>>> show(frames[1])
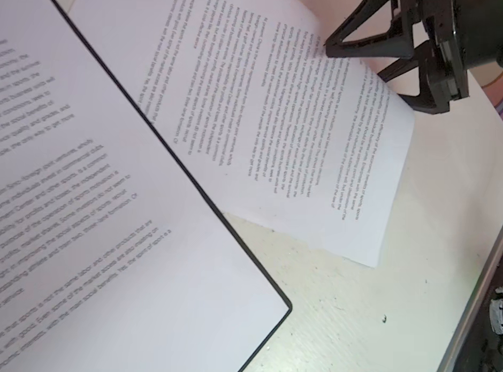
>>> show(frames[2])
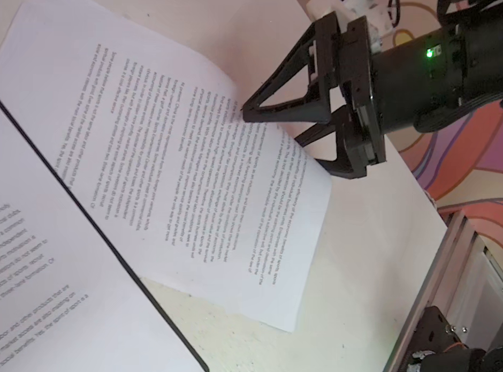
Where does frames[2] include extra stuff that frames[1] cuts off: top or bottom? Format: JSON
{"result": "top"}

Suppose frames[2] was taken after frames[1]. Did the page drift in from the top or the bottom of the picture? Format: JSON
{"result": "the top"}

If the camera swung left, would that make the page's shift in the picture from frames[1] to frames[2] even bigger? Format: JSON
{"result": "no"}

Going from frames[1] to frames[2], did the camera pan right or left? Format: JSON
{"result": "right"}

